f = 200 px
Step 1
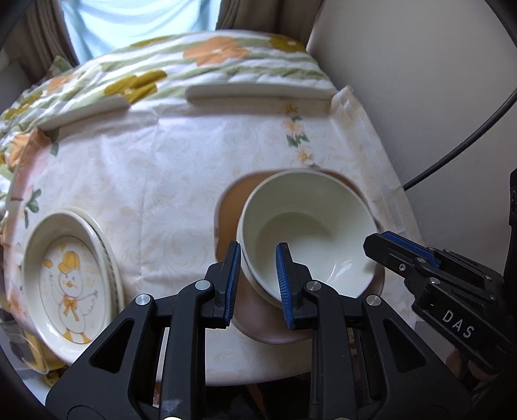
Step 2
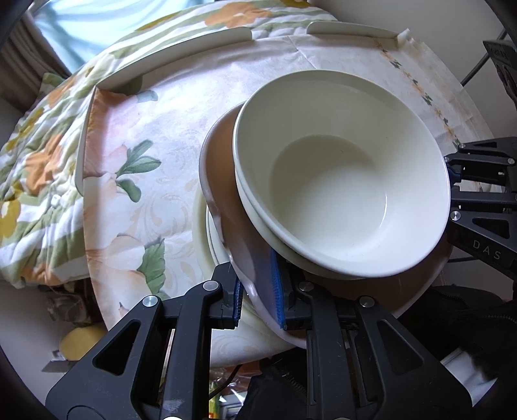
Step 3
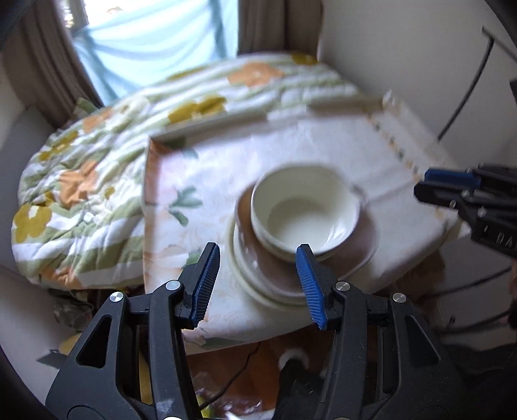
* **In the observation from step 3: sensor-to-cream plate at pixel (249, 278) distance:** 20.9 centimeters
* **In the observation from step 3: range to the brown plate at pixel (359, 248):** 18.1 centimeters
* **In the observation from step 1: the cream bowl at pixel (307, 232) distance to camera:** 14.7 centimeters
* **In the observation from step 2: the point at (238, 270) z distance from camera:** 8.5 centimeters
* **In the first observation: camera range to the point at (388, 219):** 21.1 centimeters
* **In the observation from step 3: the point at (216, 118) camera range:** 37.4 centimeters
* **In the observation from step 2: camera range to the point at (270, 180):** 11.4 centimeters
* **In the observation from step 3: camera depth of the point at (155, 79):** 106.1 centimeters
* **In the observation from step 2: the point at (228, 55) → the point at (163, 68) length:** 9.6 centimeters
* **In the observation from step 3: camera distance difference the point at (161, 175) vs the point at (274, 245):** 16.6 centimeters
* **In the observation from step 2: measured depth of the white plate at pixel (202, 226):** 15.5 centimeters
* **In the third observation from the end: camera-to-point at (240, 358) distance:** 14.3 centimeters
